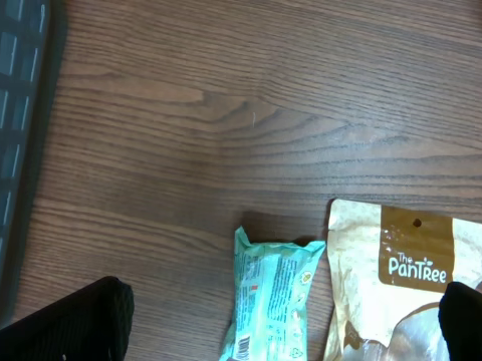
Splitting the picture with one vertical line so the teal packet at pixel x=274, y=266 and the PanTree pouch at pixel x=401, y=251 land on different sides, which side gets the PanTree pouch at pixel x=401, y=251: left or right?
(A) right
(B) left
(A)
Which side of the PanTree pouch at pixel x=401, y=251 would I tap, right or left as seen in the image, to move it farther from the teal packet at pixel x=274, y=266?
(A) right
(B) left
(B)
